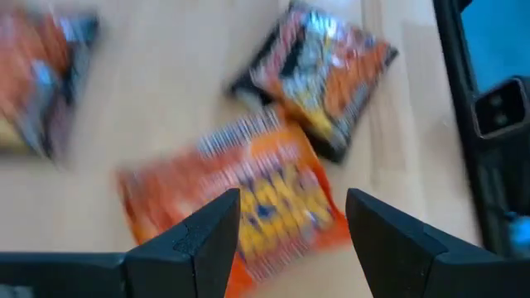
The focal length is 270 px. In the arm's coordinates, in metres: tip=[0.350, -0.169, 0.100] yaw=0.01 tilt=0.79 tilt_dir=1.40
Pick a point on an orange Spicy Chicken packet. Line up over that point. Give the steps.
Orange Spicy Chicken packet: pixel (257, 157)
Where the gripper would land: (266, 224)
Gap right in the image: about -0.007 m
Gap up in the image: about 0.043 m
Image right, in the arm's axes = (cos(yaw), sin(yaw)) = (cos(0.01), sin(0.01)) = (1.000, 0.010)
Image up, in the arm's axes = (-sin(yaw), cos(yaw)) = (-0.010, 1.000)
Move = gap right * image right + gap up * image up = -0.007 * (1.000, 0.010) + 0.043 * (-0.010, 1.000) = (-0.007, 0.043) m
Goal = tip + move = (0.350, -0.169) + (-0.007, 0.043) = (0.343, -0.126) m
Length of the move = sqrt((-0.007)^2 + 0.043^2) = 0.044 m
Lined up before the move (within 0.02 m)? 0.044 >= 0.02, so no
